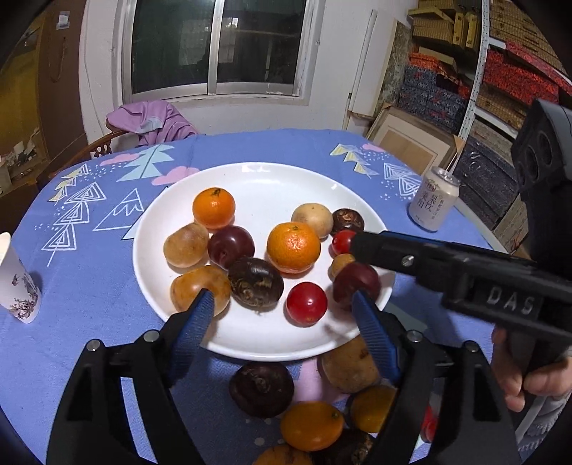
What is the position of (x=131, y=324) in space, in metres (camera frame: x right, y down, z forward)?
(-0.130, 0.076, 0.145)

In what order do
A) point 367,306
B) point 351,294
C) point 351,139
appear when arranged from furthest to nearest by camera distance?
point 351,139 > point 351,294 > point 367,306

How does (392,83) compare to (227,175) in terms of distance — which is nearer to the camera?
(227,175)

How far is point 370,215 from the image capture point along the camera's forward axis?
24.4 cm

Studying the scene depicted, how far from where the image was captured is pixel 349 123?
1348 millimetres

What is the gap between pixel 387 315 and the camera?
0.282 feet

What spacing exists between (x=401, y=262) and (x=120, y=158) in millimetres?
503

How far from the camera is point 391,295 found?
0.671 ft

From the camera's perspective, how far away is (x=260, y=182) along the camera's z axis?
11.48 inches

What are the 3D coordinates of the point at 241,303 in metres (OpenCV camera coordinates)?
(-0.033, 0.055, 0.172)

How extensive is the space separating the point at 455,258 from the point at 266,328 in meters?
0.138

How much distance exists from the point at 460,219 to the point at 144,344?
0.499 m

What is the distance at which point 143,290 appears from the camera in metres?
0.133

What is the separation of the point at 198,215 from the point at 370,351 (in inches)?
7.54

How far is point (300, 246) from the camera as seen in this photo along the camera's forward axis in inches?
7.10

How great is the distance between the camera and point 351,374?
0.383 ft

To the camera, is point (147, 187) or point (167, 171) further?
point (167, 171)

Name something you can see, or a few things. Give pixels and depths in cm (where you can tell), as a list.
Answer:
- brown wrinkled fruit (256,283): 14.6 cm
- blue cloth (89,322)
- white plate (186,186): 24.5 cm
- can (433,200): 26.6 cm
- fruits (311,426)
